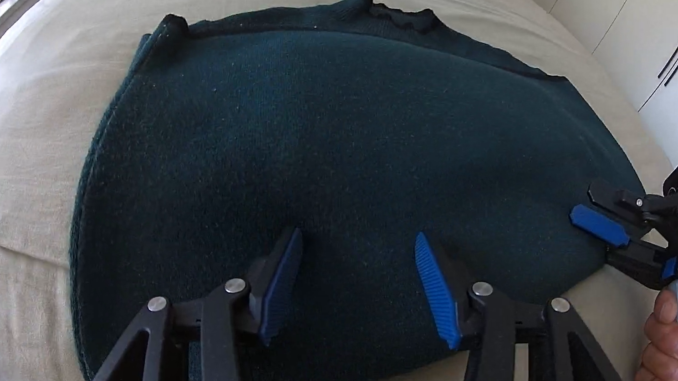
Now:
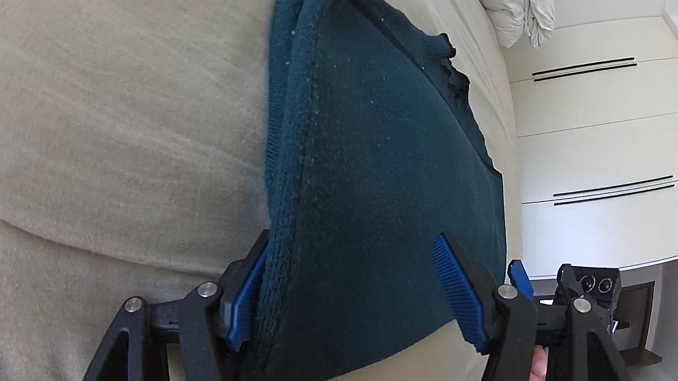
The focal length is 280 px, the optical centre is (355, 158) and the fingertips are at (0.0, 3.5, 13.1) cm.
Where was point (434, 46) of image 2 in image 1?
[342, 6]
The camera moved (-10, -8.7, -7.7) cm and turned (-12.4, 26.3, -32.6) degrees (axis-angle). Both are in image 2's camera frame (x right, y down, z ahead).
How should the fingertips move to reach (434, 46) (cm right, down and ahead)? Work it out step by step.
Match in image 1: (342, 6)
Lens distortion: significant, but it mostly cancels in the depth
Corrected for the turn = (342, 6) rotated by (12.4, -26.3, 32.6) degrees = (325, -113)
Shift in y = -113 - 46 = -159 px
Pixels from centre = -113 - 158 = -271 px
Depth = (focal length * move down - pixels from centre * move ahead) / shift = (280 * (-8.7) - (-271) * (-7.7)) / (-159) = (-2436 - 2086.7) / (-159) = -4522.7 / (-159) = 28.4 cm
Right of the camera ~ 8.7 cm
Down from the camera ~ -12.5 cm
From the fingertips = (right, down, depth) - fingertips = (8.7, -12.5, 28.4) - (0.0, 3.5, 13.1) = (8.7, -16.0, 15.3) cm
Between the fingers? no
